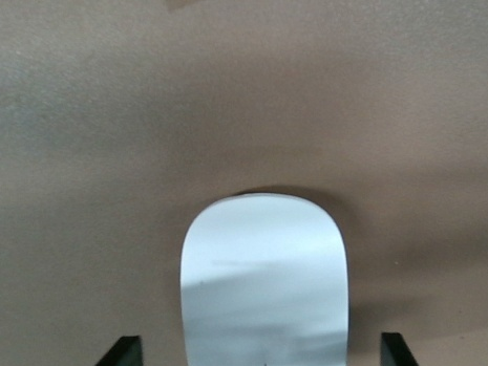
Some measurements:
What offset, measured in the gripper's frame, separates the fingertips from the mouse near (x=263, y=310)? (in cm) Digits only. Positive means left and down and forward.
[-0.2, -2.1, -1.9]
